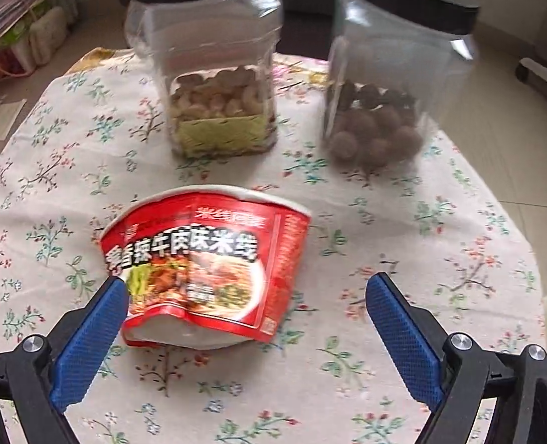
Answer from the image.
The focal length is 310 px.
estimated depth of the surface at (359, 71): 178 mm
closer to viewer the surface at (19, 208) vs the surface at (268, 384): The surface at (268, 384)
the surface at (75, 342)/the surface at (471, 84) closer to camera: The surface at (75, 342)
the surface at (382, 406) distance from viewpoint: 173 mm
lens-to-surface at (424, 167) distance: 255 mm
3D dist the surface at (359, 71) to the surface at (424, 167): 122 mm
distance between the surface at (75, 342) and the surface at (268, 384): 143 mm
